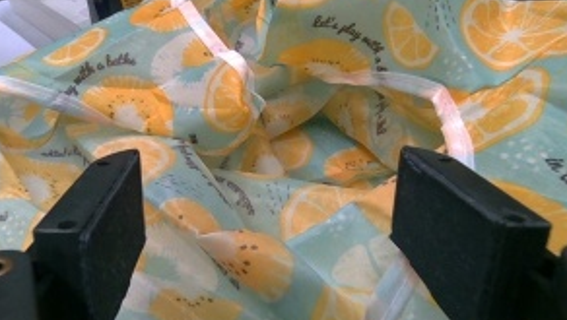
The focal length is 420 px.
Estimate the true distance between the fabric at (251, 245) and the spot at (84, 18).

43.2 cm.

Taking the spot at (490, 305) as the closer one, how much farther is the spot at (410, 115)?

11.3 cm.

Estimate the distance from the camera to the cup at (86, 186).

Can't see any cup.

